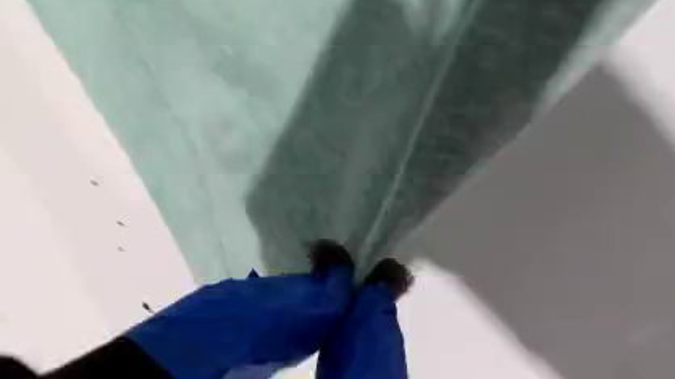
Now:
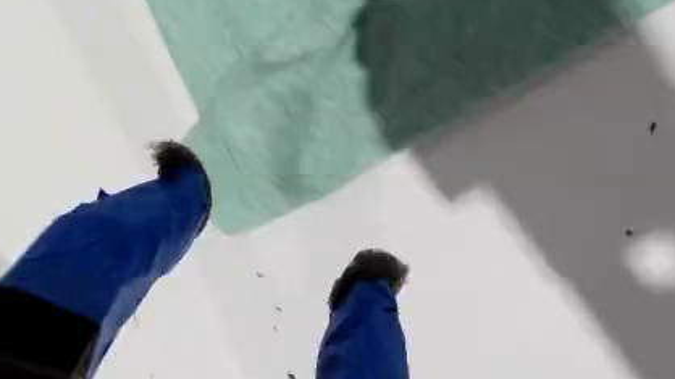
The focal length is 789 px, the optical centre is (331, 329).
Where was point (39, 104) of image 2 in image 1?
out of view
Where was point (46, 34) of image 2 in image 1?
out of view
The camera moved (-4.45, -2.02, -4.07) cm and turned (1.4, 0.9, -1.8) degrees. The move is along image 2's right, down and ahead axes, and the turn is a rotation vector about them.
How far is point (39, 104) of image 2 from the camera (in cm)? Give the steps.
In image 1: out of view, so can't triangulate
Estimated depth: about 29.6 cm
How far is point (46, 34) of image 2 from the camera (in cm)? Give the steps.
In image 1: out of view, so can't triangulate
Estimated depth: about 27.7 cm
